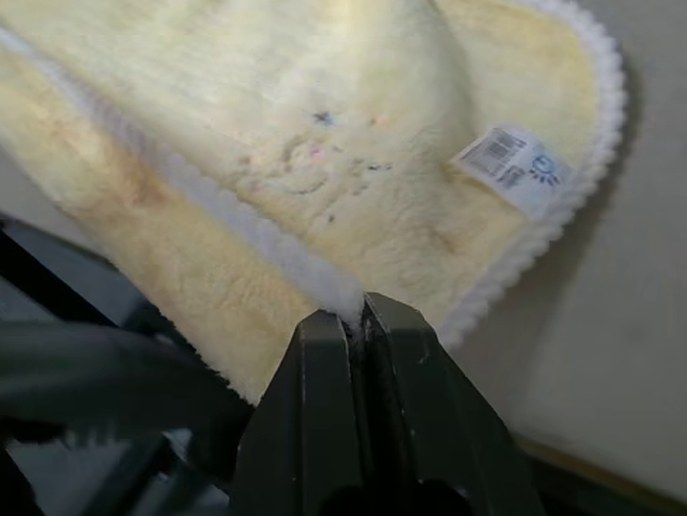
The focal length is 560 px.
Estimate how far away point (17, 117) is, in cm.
21.2
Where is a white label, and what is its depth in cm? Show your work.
Position in the image: (512, 165)
Edges: (479, 139), (558, 196)
Span in the image = sqrt((558 - 479)^2 + (196 - 139)^2) = 97 px
Actual span: about 2.6 cm
Depth = focal length * actual span / span in the image = 560 * 2.6 / 97 = 15.0 cm
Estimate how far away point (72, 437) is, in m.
0.493
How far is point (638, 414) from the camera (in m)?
0.128
